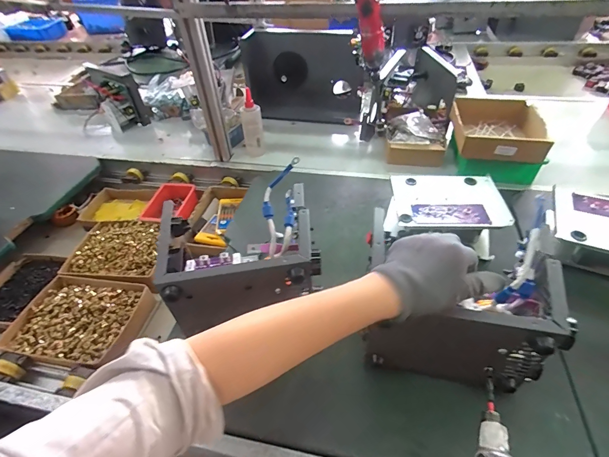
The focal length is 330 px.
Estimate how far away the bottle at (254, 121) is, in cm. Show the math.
Edge pixels: (247, 86), (256, 156)
Real size ~ 18.9 cm
Size in the image = sqrt((256 - 247)**2 + (156 - 86)**2) = 71 px
Distance from the camera = focal length * real size / size in the image = 330 * 18.9 / 71 = 87.8 cm
